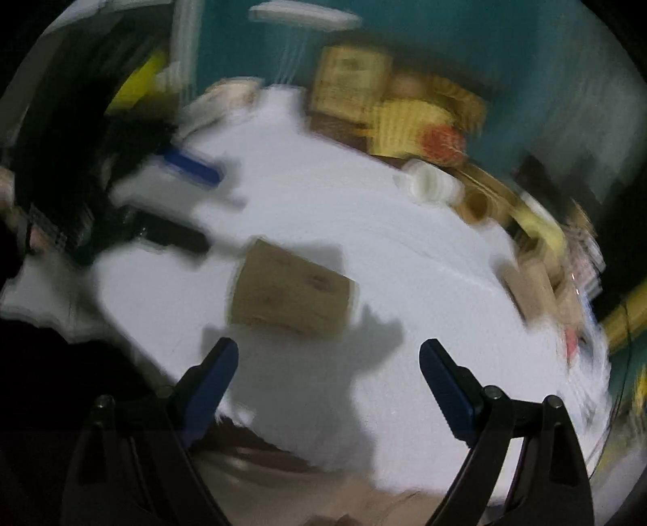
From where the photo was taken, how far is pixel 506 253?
1.183 feet

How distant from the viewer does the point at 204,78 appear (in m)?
0.52

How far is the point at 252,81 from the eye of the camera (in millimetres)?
460

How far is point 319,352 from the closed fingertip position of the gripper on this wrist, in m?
0.08

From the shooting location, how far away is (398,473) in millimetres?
146

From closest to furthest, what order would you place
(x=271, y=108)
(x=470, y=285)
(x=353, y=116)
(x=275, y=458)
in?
(x=275, y=458)
(x=470, y=285)
(x=353, y=116)
(x=271, y=108)

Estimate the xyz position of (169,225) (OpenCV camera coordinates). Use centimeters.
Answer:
(-7.7, -2.2, 10.2)

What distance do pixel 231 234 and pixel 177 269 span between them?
2.89 inches

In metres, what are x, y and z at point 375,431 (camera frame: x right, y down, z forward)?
(0.038, 0.129, 0.168)

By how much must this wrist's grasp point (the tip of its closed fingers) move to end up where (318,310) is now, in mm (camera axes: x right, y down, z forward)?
(-7, -10, 39)

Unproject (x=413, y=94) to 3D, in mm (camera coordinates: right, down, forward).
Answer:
(151, -311, 338)

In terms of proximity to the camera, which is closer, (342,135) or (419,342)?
(419,342)

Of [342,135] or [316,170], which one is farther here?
[342,135]

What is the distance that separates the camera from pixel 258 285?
15.9cm

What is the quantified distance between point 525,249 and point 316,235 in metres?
0.39

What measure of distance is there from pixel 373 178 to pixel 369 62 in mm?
231

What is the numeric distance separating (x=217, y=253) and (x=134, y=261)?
101 mm

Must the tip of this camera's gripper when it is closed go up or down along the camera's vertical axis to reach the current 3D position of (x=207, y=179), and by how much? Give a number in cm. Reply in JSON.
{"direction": "up", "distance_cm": 10.7}

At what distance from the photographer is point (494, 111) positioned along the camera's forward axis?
1.135 feet

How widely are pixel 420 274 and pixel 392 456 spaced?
20.3cm

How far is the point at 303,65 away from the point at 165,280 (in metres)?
0.60

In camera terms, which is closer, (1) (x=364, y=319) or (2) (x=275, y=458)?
(2) (x=275, y=458)

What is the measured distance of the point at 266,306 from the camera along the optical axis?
6.30 inches

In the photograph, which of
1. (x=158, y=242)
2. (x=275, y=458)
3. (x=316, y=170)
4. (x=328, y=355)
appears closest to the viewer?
(x=158, y=242)

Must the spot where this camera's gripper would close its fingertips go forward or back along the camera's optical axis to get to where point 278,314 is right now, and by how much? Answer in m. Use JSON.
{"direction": "forward", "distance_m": 0.033}

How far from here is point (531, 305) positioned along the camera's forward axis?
9.90 inches

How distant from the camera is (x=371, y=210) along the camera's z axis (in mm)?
339
